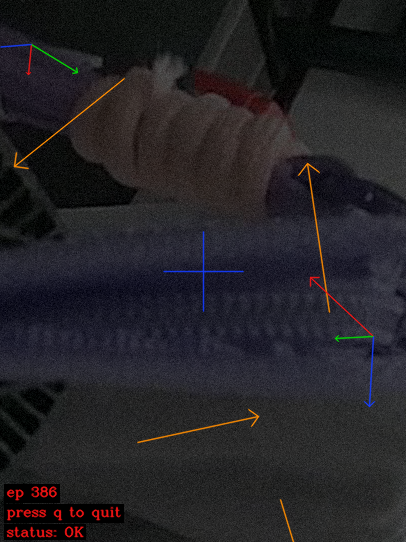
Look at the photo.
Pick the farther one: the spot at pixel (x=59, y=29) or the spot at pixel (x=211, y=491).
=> The spot at pixel (x=211, y=491).
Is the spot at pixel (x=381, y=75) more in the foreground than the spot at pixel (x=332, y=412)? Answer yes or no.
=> No.
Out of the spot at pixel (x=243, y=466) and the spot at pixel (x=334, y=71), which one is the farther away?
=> The spot at pixel (x=334, y=71).
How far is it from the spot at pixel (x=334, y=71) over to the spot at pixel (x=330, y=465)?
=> Roughly 200.1 cm.
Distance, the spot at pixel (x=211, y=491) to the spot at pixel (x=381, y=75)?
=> Roughly 194.7 cm.
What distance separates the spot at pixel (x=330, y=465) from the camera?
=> Roughly 60.7 cm.
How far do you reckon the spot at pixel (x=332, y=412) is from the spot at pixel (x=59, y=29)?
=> Roughly 28.3 cm.
